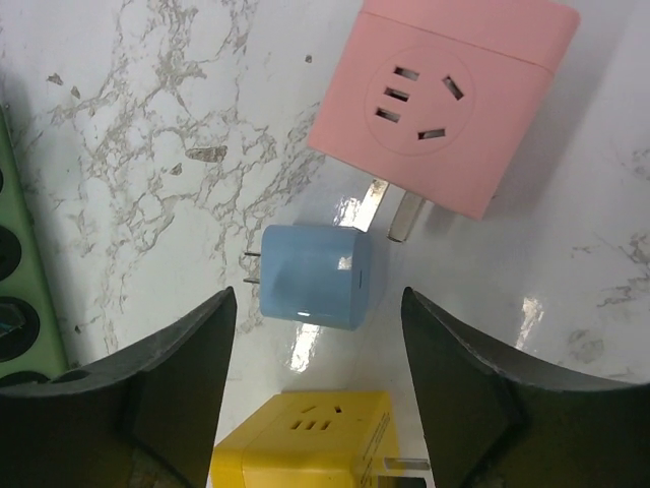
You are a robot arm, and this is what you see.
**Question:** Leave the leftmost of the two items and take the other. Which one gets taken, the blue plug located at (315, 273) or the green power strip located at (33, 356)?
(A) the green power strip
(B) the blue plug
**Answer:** (B) the blue plug

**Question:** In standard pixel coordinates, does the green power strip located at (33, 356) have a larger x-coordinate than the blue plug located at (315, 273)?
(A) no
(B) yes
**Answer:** (A) no

